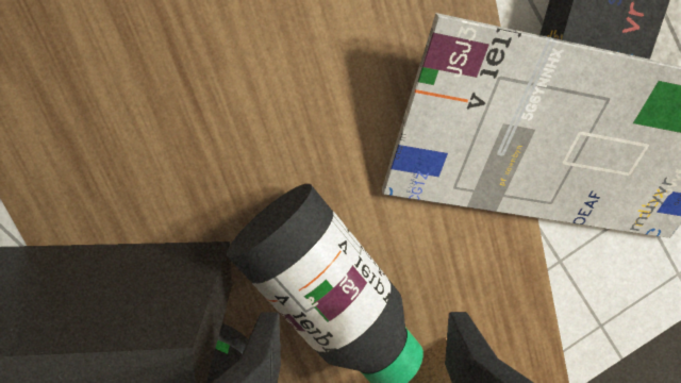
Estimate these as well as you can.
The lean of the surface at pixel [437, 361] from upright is 0 deg.
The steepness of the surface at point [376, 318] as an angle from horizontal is 30 deg.
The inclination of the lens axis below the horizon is 73 deg.
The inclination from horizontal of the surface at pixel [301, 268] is 6 deg.
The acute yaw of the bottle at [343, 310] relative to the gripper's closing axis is 53 deg.
